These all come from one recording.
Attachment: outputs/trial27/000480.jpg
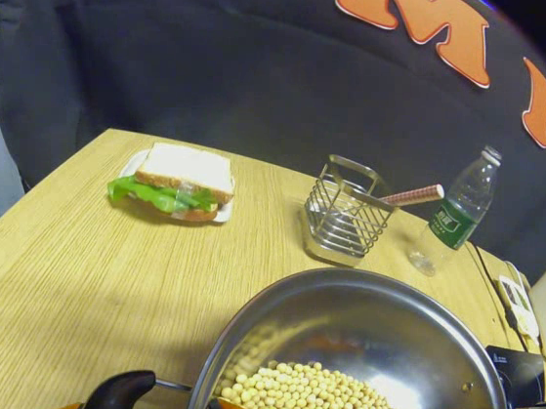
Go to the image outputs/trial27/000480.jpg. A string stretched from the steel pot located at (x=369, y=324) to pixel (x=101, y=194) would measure 13 inches.
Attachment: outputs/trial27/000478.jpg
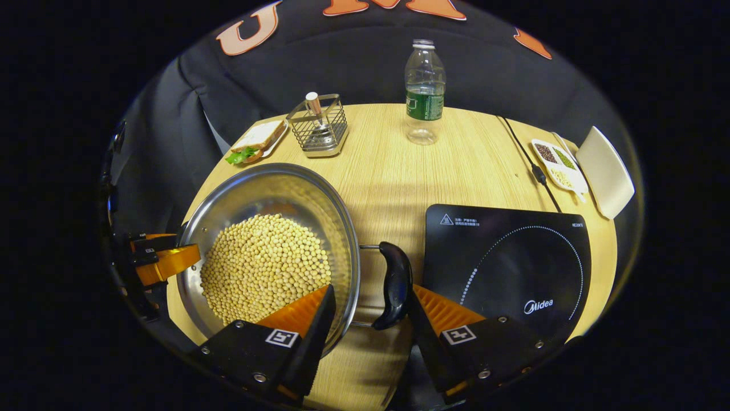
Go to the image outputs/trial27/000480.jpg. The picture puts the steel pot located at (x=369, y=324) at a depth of 9 inches.
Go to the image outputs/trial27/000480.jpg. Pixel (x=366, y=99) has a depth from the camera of 21 inches.
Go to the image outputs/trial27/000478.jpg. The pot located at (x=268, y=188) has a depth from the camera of 8 inches.
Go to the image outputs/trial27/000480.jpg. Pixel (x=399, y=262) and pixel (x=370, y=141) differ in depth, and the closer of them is pixel (x=399, y=262).
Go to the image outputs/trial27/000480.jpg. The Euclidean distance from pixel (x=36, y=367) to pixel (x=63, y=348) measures 1 inch.
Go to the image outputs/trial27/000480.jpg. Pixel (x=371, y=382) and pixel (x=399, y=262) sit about 9 inches from each other.
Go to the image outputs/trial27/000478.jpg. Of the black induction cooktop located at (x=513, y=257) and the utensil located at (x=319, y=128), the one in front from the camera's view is the black induction cooktop.
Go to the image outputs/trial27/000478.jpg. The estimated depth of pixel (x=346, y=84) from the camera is 14 inches.
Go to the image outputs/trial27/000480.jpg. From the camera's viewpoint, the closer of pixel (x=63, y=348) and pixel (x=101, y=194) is pixel (x=63, y=348).
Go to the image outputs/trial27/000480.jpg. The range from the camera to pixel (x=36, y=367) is 5 inches.
